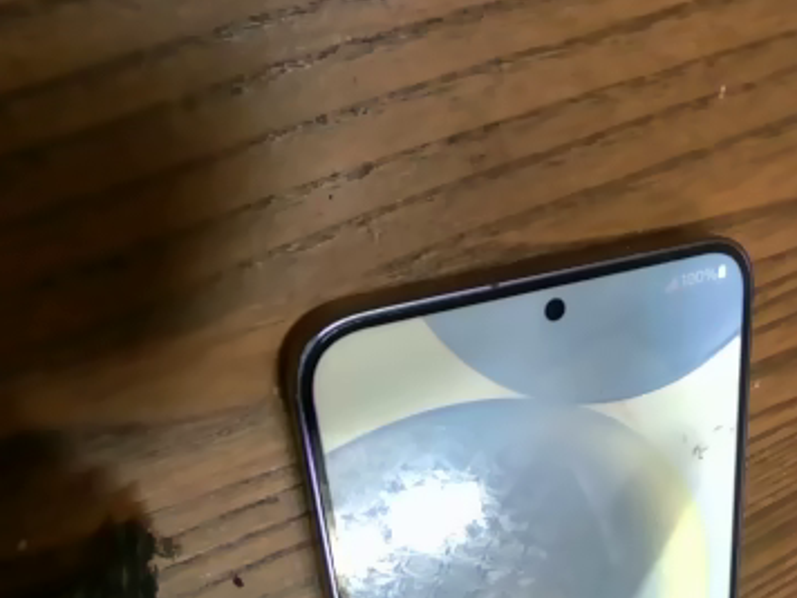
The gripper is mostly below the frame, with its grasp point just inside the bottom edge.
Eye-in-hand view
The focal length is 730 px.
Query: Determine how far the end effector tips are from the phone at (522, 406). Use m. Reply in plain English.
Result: approx 0.027 meters
